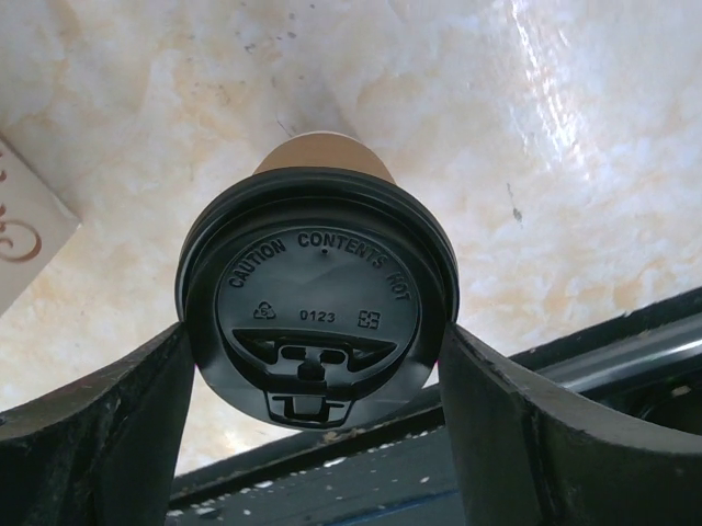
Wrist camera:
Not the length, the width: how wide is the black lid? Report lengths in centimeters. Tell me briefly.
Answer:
Best guess: 8.1 cm.
